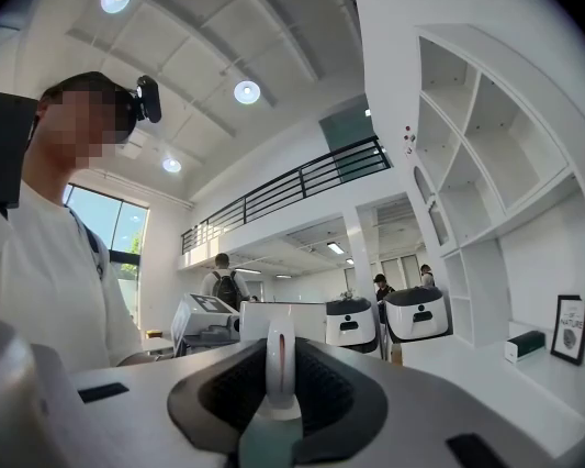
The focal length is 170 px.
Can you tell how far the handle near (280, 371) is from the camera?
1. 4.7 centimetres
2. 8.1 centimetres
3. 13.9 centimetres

2

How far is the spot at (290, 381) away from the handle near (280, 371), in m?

0.010 metres

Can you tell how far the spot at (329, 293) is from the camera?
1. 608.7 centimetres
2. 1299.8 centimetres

1

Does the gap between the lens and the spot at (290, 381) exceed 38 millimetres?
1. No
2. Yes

2

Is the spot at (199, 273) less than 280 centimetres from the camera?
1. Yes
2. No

2

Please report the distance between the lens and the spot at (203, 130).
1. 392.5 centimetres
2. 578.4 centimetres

1

